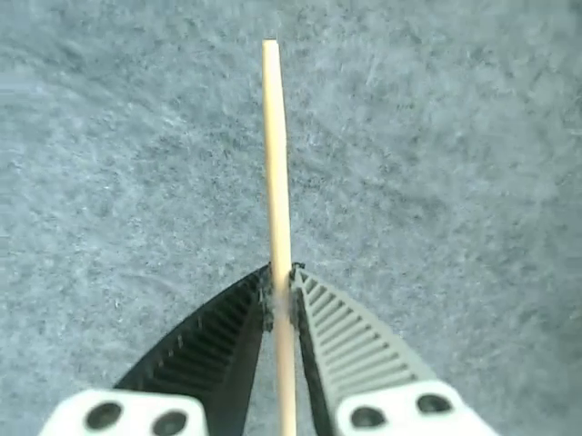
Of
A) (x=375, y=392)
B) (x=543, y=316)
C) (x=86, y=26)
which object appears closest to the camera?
(x=375, y=392)

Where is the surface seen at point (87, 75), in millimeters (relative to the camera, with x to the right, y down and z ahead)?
(-72, -50, 146)

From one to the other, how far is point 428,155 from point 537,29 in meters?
0.058

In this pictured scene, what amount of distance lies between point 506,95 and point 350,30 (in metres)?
0.062

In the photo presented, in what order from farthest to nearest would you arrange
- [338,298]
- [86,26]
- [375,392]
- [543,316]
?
1. [543,316]
2. [86,26]
3. [338,298]
4. [375,392]

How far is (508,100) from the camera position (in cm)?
15.2

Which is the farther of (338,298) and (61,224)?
(61,224)

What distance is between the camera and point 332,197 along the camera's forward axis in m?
0.158

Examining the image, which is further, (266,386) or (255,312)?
(266,386)

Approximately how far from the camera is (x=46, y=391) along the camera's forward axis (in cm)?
16.8

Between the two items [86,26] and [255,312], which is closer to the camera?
[255,312]

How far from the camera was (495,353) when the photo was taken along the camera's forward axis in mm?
173

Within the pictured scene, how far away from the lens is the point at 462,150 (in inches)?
6.12

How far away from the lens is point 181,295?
163 millimetres

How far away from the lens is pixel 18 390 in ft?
0.550

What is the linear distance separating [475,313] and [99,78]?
170 millimetres

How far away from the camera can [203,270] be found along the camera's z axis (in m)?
0.161

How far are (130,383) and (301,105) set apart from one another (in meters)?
0.107

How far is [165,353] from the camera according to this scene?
0.092 meters

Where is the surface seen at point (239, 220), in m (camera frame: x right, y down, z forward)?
(-0.020, 0.001, 0.158)

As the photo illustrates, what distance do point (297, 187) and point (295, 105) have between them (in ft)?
0.099

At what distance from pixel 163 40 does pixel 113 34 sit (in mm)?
17

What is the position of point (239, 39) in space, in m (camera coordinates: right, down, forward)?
(-0.018, -0.063, 0.145)
